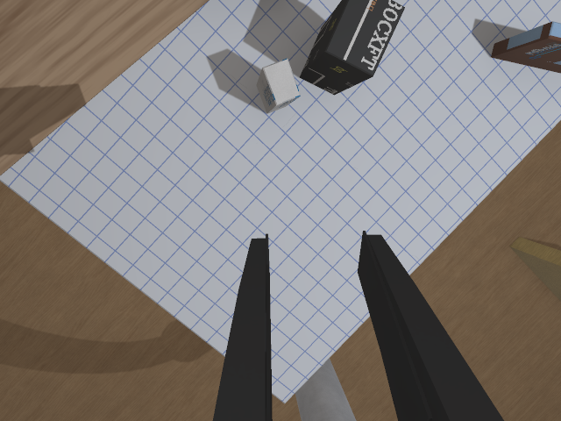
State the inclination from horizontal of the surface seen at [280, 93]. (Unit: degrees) 0
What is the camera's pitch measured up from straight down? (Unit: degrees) 12
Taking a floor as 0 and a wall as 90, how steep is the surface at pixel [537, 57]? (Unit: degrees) 90
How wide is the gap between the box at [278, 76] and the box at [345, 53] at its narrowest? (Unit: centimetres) 2.0
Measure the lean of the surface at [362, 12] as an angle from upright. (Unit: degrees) 90
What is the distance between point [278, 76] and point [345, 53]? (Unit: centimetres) 4.6
